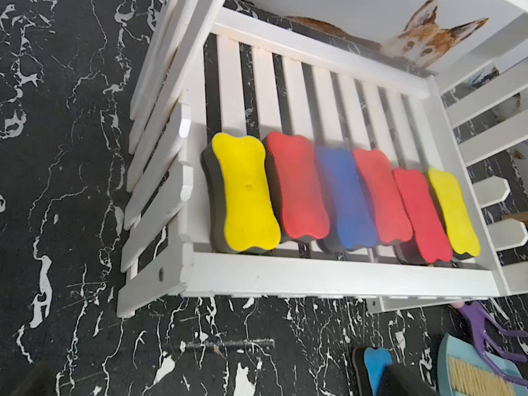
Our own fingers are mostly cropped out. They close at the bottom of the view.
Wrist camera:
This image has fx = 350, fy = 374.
Find: distance between gripper tips and the yellow eraser at (463,238). (in mm)
=> ~270 mm
How far does the arm still need to advance before the fingertips are even with the blue eraser at (353,233), in mm?
=> ~128 mm
Before grasping the blue eraser at (353,233), should you move the gripper right?
=> Yep
